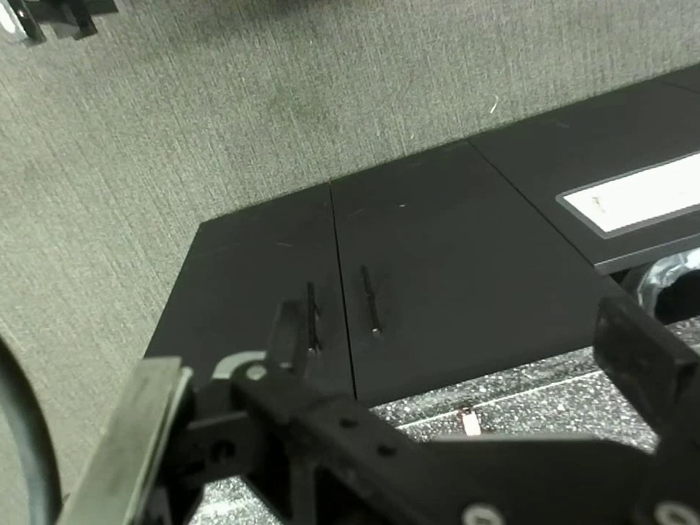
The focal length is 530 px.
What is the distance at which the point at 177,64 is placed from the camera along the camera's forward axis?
116.9 cm

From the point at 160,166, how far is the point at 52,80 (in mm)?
276

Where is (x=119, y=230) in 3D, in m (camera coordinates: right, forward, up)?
(-0.573, 1.340, 0.081)

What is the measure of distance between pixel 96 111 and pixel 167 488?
1293 millimetres

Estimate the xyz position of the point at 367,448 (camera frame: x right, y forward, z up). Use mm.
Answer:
(3, 87, -30)

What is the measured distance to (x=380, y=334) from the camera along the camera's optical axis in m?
0.674

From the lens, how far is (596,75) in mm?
1212

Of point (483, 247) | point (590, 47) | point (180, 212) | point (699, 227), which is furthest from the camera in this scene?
point (180, 212)

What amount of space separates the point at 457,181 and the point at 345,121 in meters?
0.365

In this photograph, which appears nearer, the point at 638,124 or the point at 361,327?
the point at 361,327

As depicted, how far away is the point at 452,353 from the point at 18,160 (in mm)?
1135

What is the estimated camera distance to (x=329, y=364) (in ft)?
2.161

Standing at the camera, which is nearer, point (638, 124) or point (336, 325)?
point (336, 325)

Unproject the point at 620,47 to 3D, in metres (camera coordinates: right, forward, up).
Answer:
(0.602, 1.184, 0.480)

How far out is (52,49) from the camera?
1.135 meters

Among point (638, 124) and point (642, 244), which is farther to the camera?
point (638, 124)

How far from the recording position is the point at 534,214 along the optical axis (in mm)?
811

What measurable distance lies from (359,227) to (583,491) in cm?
90.3

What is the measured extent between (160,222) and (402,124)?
640 millimetres

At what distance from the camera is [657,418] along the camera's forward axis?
13.2cm

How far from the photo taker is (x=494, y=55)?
1193mm

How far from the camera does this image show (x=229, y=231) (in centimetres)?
118.7

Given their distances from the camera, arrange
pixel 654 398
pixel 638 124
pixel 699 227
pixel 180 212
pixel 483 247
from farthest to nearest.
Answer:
pixel 180 212
pixel 638 124
pixel 483 247
pixel 699 227
pixel 654 398
